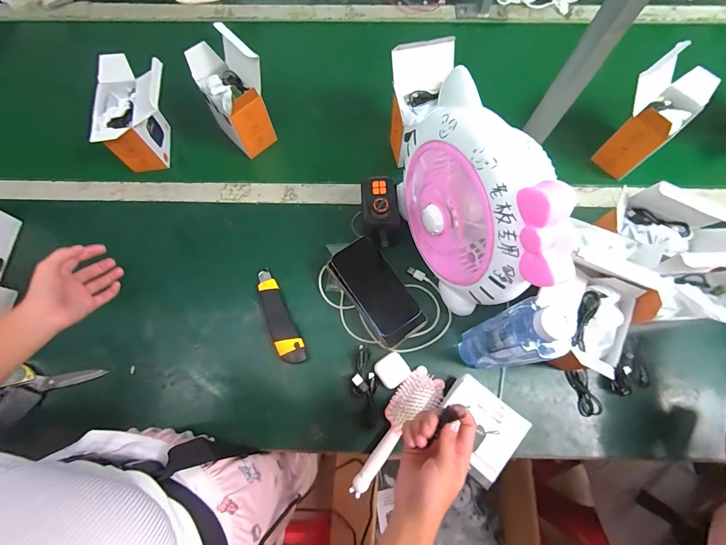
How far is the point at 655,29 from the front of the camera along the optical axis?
759mm

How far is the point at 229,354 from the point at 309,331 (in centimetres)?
12.7

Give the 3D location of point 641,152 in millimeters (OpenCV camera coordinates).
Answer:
(463, -199, 582)

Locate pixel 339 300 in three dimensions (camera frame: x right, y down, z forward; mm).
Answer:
(-38, 44, 558)

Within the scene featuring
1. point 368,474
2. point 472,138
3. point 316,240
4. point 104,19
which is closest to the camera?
point 472,138

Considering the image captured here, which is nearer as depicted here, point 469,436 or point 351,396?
point 469,436

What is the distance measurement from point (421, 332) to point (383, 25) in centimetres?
66.3

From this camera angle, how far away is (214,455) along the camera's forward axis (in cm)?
38.5

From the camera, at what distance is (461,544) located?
0.853 meters

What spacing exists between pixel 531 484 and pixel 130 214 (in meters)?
1.156

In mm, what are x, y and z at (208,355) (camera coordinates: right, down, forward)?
(-238, 128, 540)

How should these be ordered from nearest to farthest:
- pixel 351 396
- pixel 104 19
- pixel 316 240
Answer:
pixel 351 396, pixel 316 240, pixel 104 19

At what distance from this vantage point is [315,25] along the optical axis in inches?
29.78

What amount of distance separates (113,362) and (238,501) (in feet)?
1.026

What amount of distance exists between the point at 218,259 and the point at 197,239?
5.2cm

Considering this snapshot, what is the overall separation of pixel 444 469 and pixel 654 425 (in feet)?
1.210

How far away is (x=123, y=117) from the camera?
1.813 ft

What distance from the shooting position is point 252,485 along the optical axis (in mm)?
398

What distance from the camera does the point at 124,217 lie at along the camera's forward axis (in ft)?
1.971

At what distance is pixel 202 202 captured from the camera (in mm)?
617

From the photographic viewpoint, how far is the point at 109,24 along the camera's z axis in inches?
29.42

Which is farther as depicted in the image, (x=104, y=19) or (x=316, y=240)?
(x=104, y=19)

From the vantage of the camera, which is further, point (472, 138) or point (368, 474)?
point (368, 474)
